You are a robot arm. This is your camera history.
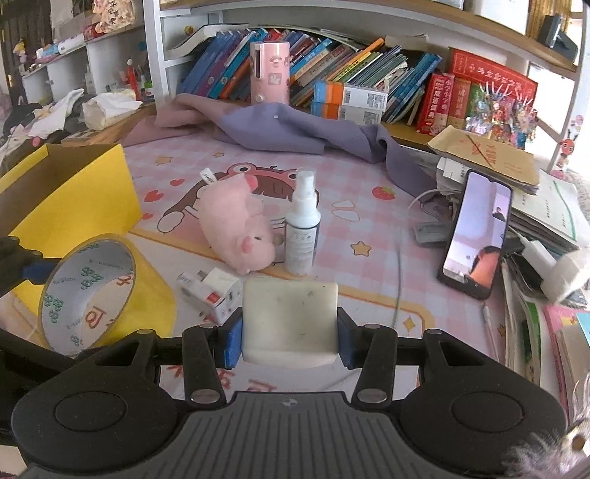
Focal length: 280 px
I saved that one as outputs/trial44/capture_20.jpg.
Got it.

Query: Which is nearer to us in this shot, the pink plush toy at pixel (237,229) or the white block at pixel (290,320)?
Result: The white block.
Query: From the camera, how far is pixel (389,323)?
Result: 25.8 cm.
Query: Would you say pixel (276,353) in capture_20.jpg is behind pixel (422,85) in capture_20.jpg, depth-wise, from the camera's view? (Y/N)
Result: N.
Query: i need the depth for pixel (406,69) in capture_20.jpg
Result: 47.5 cm.
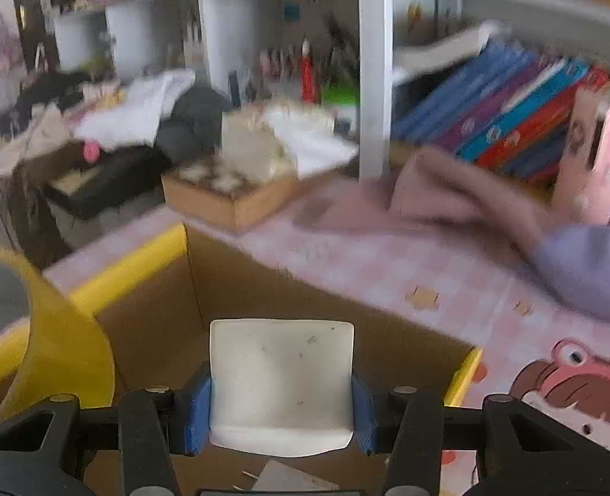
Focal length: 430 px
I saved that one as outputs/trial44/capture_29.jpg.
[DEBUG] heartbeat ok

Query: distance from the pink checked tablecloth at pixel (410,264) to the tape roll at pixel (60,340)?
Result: 40.7 cm.
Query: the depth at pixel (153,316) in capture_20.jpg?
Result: 12.9 cm.
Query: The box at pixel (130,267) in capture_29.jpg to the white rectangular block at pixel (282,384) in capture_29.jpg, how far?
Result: 20.6 cm.
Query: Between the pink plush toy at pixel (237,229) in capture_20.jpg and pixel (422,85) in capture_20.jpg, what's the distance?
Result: 49.5 cm.
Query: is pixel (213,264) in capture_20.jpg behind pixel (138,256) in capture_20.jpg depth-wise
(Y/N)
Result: Y.
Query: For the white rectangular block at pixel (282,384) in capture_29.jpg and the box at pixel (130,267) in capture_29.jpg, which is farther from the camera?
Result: The box.
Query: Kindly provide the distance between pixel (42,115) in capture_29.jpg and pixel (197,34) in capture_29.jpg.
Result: 38.3 cm.
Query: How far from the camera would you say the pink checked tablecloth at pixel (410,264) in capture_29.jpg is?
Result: 47.2 cm.
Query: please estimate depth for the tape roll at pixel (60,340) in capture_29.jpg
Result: 11.0 cm.
